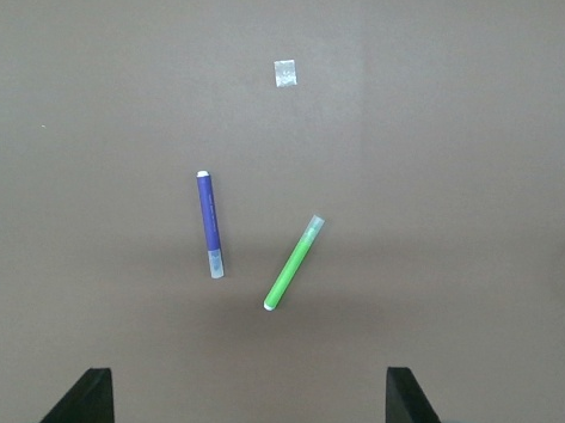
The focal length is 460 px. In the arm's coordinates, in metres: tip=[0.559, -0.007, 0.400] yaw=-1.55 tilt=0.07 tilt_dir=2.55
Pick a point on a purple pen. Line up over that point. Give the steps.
Purple pen: at (202, 177)
Spot straight below the gripper: (285, 206)
Gap right in the image ≈ -0.098 m
Gap up in the image ≈ 0.037 m
Image right, in the arm's axes = (cos(yaw), sin(yaw)) = (cos(-1.55), sin(-1.55)) = (0.021, -1.000)
Image up, in the arm's axes = (-sin(yaw), cos(yaw)) = (1.000, 0.021)
Move = gap right × image right + gap up × image up = -0.098 × (0.021, -1.000) + 0.037 × (1.000, 0.021) = (0.035, 0.099) m
New position = tip + move = (0.559, -0.007) + (0.035, 0.099) = (0.594, 0.092) m
Distance to move = √(0.035² + 0.099²) = 0.105 m
Lined up before the move (within 0.02 m)? 0.105 ≥ 0.02, so no
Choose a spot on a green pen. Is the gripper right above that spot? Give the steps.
Green pen: at (295, 258)
Spot straight below the gripper: (285, 206)
Gap right in the image ≈ 0.012 m
Gap up in the image ≈ -0.061 m
Image right, in the arm's axes = (cos(yaw), sin(yaw)) = (cos(-1.55), sin(-1.55)) = (0.021, -1.000)
Image up, in the arm's axes = (-sin(yaw), cos(yaw)) = (1.000, 0.021)
Move = gap right × image right + gap up × image up = 0.012 × (0.021, -1.000) + (-0.061) × (1.000, 0.021) = (-0.061, -0.013) m
New position = tip + move = (0.559, -0.007) + (-0.061, -0.013) = (0.498, -0.020) m
Distance to move = √((-0.061)² + (-0.013)²) = 0.062 m
Lined up (within 0.02 m)? 0.062 ≥ 0.02, so no
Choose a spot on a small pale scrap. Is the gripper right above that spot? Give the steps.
Small pale scrap: at (284, 67)
Spot straight below the gripper: (285, 206)
Gap right in the image ≈ 0.001 m
Gap up in the image ≈ 0.164 m
Image right, in the arm's axes = (cos(yaw), sin(yaw)) = (cos(-1.55), sin(-1.55)) = (0.021, -1.000)
Image up, in the arm's axes = (-sin(yaw), cos(yaw)) = (1.000, 0.021)
Move = gap right × image right + gap up × image up = 0.001 × (0.021, -1.000) + 0.164 × (1.000, 0.021) = (0.164, 0.002) m
New position = tip + move = (0.559, -0.007) + (0.164, 0.002) = (0.723, -0.005) m
Distance to move = √(0.164² + 0.002²) = 0.164 m
Lined up (within 0.02 m)? 0.164 ≥ 0.02, so no
